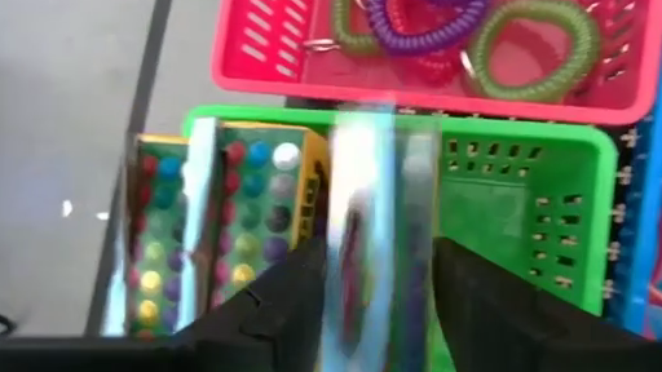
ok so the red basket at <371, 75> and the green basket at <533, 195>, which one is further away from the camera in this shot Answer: The red basket is the more distant one.
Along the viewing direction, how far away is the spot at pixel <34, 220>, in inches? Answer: Roughly 61.9in.
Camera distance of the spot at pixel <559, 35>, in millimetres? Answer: Its depth is about 174mm.
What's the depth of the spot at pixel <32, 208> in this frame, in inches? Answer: Roughly 62.1in from the viewpoint.
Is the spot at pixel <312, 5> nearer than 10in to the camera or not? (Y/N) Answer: Y.
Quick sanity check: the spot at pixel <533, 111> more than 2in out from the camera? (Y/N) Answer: Y.
